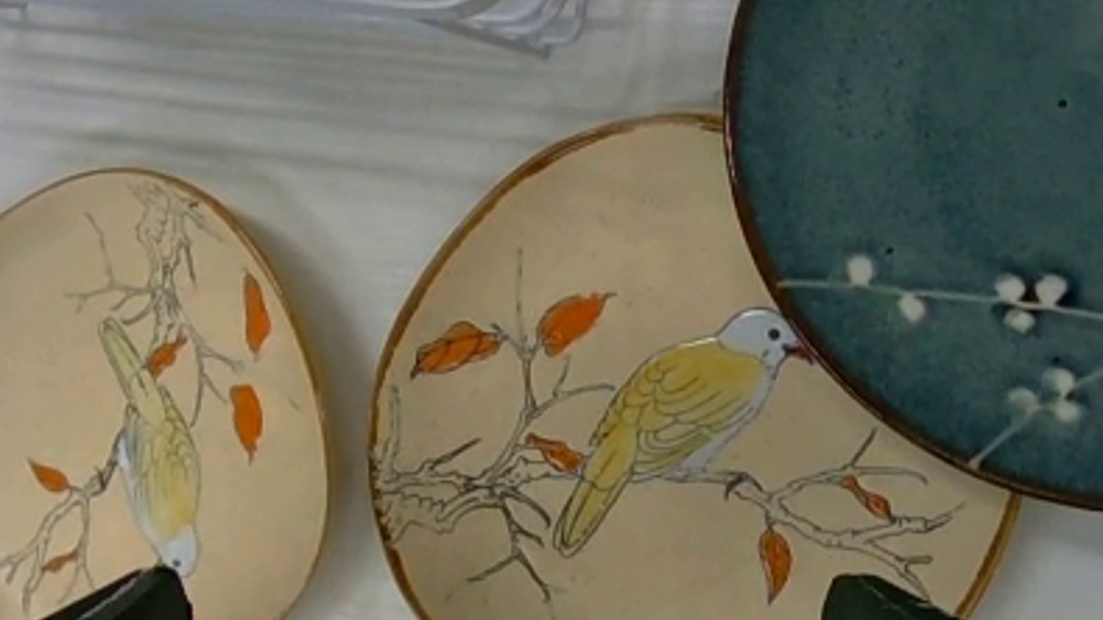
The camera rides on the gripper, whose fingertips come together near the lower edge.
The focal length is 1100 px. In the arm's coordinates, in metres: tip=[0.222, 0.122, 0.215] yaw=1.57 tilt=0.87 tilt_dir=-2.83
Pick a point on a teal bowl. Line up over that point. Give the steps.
Teal bowl: at (1096, 82)
Spot straight below the gripper: (741, 478)
Error right in the picture ≈ 0.095 m
Error up in the picture ≈ 0.108 m
Picture right, in the arm's axes = (cos(yaw), sin(yaw)) = (cos(1.57), sin(1.57)) = (0.001, 1.000)
Picture up, in the arm's axes = (-sin(yaw), cos(yaw)) = (-1.000, 0.001)
Move = error right × picture right + error up × picture up = 0.095 × (0.001, 1.000) + 0.108 × (-1.000, 0.001) = (-0.108, 0.095) m
Goal = tip + move = (0.222, 0.122) + (-0.108, 0.095) = (0.114, 0.217) m
Length of the move = √((-0.108)² + 0.095²) = 0.144 m
Lined up already (within 0.02 m)? 0.144 ≥ 0.02, so no
